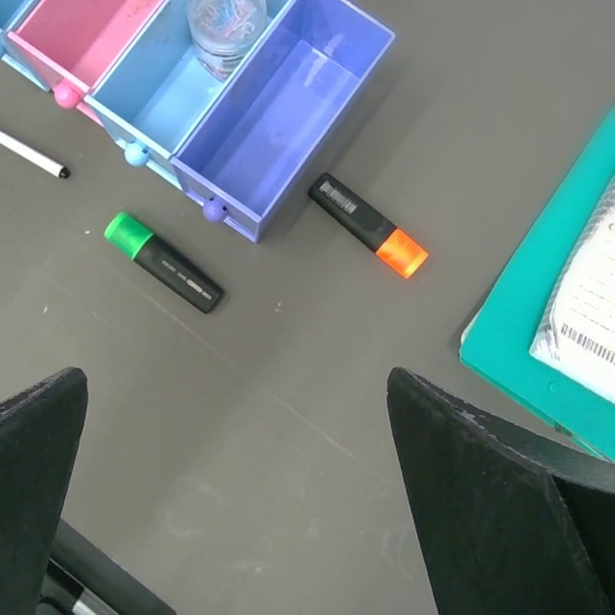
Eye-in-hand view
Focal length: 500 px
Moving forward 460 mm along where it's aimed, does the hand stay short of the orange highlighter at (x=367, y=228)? No
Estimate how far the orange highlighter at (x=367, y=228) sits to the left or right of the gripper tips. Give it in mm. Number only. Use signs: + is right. +98
